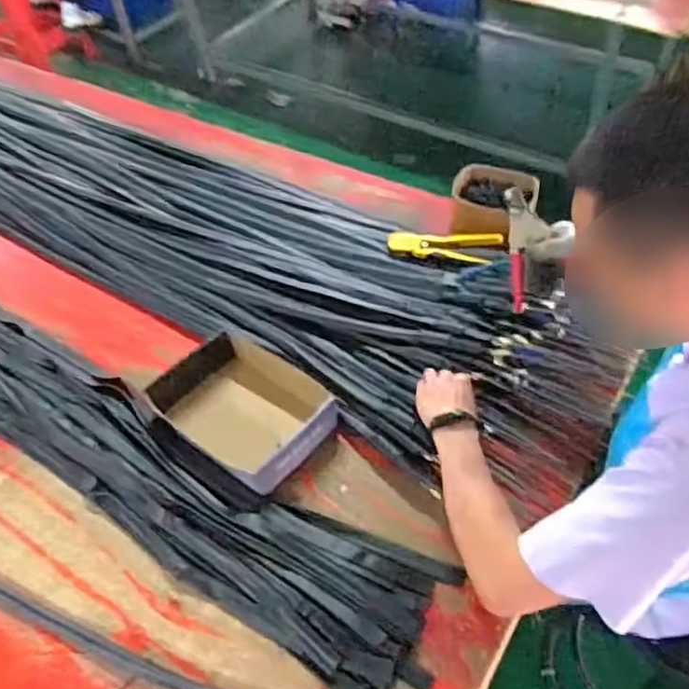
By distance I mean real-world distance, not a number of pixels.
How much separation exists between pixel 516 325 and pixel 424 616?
19.52 inches

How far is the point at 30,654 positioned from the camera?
0.822 metres

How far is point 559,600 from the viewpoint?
0.632 meters

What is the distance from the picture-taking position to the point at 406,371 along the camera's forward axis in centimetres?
102.9

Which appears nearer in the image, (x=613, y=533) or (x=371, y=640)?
(x=613, y=533)

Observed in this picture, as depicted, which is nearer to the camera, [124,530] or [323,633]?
[323,633]

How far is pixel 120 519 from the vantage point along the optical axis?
92.9 centimetres

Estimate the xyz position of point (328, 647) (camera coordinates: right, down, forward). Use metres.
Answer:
(-0.019, 0.378, 0.777)

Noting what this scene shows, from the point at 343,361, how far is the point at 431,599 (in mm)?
411

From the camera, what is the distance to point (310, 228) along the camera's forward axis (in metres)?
1.317

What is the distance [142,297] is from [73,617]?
634 millimetres

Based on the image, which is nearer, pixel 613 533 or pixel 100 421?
pixel 613 533

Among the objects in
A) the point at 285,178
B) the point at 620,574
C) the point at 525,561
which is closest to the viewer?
the point at 620,574

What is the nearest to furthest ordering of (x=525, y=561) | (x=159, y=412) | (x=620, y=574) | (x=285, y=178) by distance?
(x=620, y=574) → (x=525, y=561) → (x=159, y=412) → (x=285, y=178)

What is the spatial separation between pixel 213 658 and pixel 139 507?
24.9 cm

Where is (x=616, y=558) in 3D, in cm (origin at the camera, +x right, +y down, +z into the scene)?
(25.9, 20.4, 58.6)

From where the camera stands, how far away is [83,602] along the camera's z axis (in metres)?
0.859

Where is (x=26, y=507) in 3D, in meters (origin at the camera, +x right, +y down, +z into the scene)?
(-0.467, 0.244, 0.960)

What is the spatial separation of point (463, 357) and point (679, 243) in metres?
0.513

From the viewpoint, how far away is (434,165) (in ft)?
8.793

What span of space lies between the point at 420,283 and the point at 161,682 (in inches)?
28.34

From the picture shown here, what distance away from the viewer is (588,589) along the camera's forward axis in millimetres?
608

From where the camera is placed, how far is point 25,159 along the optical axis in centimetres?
154.1
